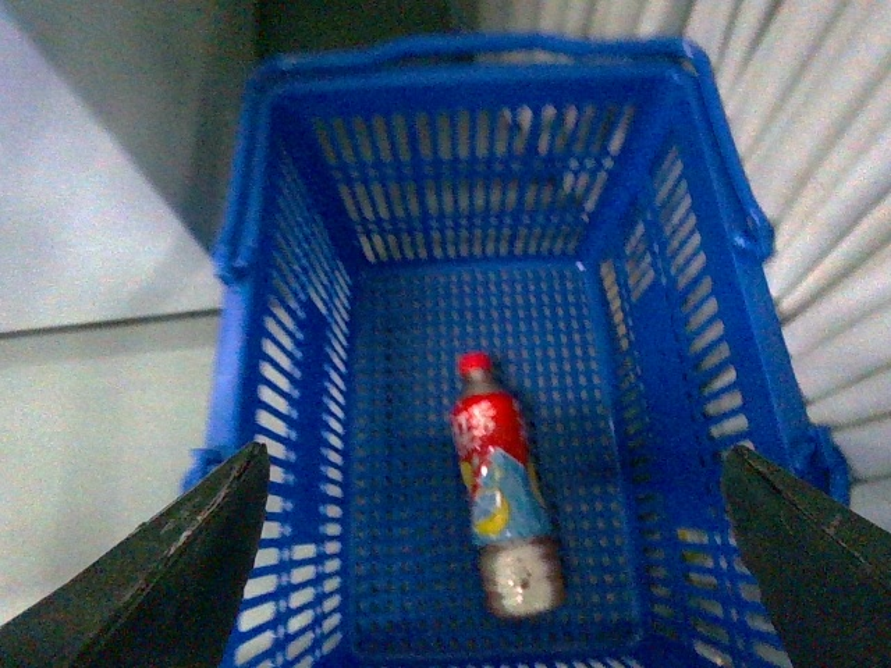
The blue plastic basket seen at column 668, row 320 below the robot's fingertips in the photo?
no
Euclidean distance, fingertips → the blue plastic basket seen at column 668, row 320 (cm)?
35.6 cm
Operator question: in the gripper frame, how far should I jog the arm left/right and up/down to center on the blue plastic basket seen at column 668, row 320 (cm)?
15.9 cm to the right, 12.6 cm down
